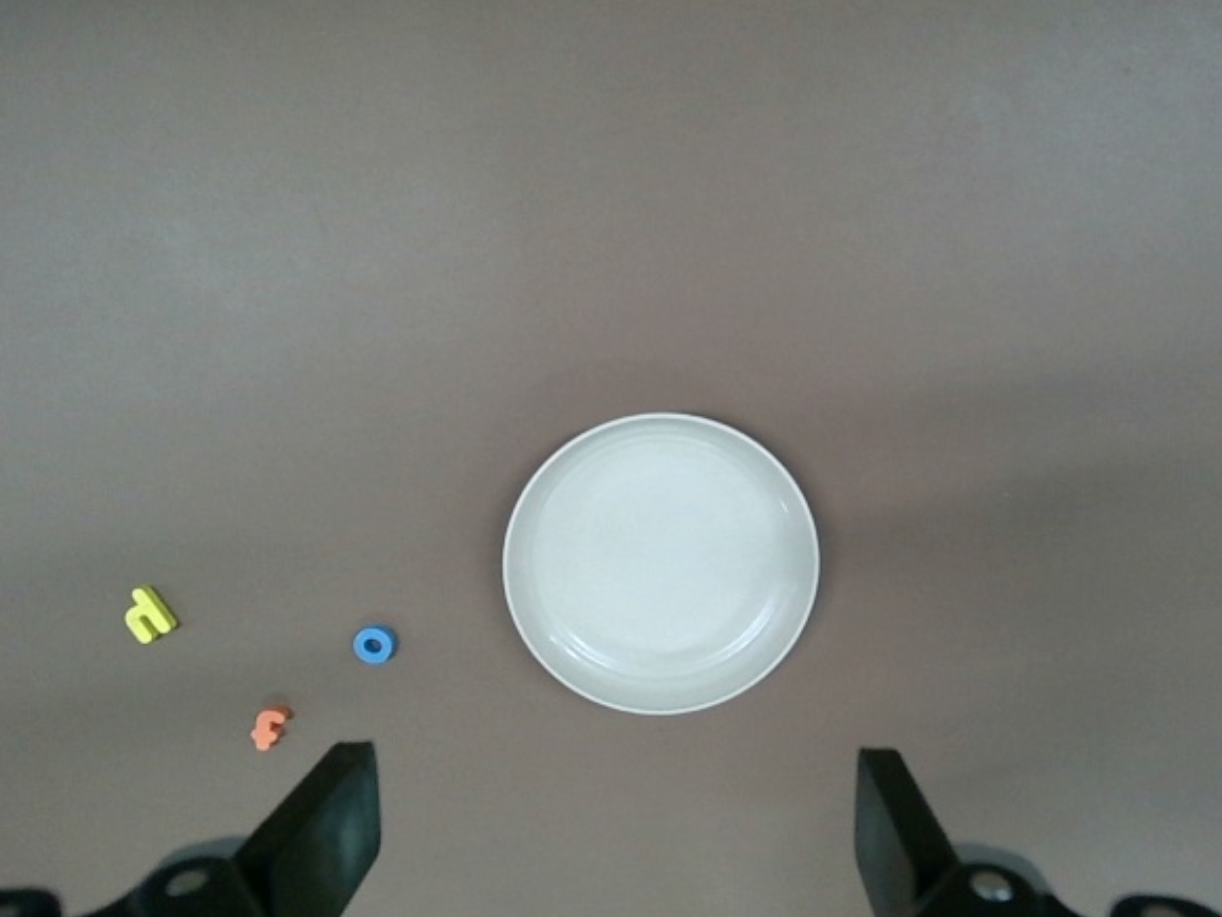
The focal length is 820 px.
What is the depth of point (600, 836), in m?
0.58
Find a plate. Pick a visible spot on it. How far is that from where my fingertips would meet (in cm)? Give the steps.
Where the fingertips would meet: at (624, 766), depth ≈ 16.4 cm
Plate: at (661, 541), depth ≈ 52.9 cm
Forward = object depth - fingertip depth = 52.9 - 16.4 = 36.5 cm
Right of the fingertips ≈ 0.0 cm
Down from the fingertips ≈ -1.4 cm
Distance = √(forward² + right² + down²) = √(36.5² + 0.0² + (-1.4)²) = 36.5 cm
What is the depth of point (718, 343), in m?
0.51
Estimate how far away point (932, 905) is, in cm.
10.2
